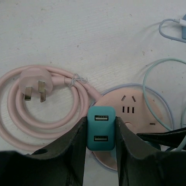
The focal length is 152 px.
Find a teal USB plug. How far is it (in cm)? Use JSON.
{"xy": [101, 133], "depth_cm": 13.3}
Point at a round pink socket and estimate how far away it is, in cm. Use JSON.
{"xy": [141, 112], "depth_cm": 19.1}
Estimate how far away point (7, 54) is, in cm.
19.3
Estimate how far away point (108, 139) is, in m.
0.133
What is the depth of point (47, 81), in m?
0.179
